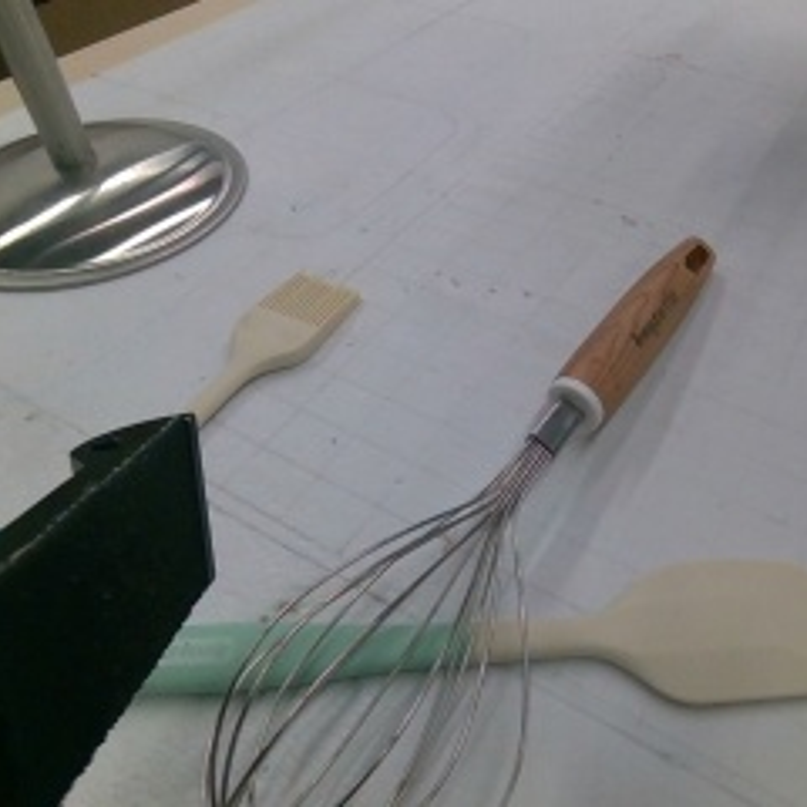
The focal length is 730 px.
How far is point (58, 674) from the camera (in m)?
0.066
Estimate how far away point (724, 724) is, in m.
0.183
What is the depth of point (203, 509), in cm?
9.6
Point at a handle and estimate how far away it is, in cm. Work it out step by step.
Position in the image: (606, 368)
Opposite edges: (610, 311), (661, 349)
Apparent span = √((661 − 610)² + (349 − 311)²) = 64 px
Physical span ≈ 2.2 cm
Distance from the camera = focal length × physical span ÷ apparent span = 730 × 2.2 ÷ 64 = 25.1 cm
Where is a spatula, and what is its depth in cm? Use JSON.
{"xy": [297, 314], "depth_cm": 28.2}
